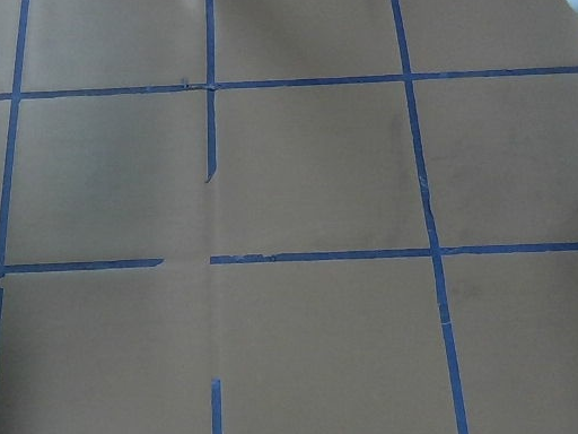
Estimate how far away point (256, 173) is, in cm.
93.0
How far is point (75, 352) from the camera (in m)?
0.848
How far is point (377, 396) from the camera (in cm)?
80.9
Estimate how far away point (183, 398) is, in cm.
82.3
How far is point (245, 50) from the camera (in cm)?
100.2
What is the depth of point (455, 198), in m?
0.898
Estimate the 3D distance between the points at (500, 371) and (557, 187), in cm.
23.7
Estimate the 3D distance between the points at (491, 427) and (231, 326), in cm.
28.2
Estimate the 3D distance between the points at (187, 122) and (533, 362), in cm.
47.5
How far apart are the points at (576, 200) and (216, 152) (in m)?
0.413
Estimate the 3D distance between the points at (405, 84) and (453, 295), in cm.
28.0
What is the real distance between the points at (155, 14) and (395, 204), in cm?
40.5
